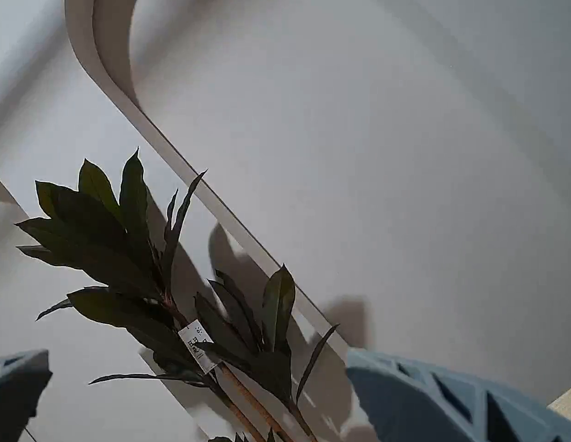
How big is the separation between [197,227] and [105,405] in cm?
86.6

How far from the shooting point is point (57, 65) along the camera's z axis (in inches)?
51.79

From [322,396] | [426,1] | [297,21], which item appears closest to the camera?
[426,1]

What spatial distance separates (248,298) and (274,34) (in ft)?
2.740

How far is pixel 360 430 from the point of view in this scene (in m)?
1.290

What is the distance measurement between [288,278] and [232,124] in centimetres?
58.1

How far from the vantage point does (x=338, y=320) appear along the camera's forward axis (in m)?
1.474

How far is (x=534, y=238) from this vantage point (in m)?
1.380

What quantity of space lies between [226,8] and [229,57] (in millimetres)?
163

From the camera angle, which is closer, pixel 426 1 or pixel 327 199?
pixel 426 1

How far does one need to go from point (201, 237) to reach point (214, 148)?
0.343 metres

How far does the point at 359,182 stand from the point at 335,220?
139 millimetres

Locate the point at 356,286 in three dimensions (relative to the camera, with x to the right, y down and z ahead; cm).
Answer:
(23.1, 20.5, 145.8)

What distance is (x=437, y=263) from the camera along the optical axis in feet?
4.667

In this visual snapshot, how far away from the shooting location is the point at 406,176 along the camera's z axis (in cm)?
141.1

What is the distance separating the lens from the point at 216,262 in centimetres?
130.0

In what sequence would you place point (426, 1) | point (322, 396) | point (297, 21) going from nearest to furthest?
point (426, 1), point (322, 396), point (297, 21)

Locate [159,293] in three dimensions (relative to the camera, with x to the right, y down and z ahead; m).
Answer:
(-0.318, 0.187, 1.115)

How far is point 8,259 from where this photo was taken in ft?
5.225

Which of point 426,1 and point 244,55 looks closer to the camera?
point 426,1

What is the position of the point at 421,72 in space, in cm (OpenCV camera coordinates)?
(41.3, -44.4, 138.0)

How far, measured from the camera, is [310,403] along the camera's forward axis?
1301 mm
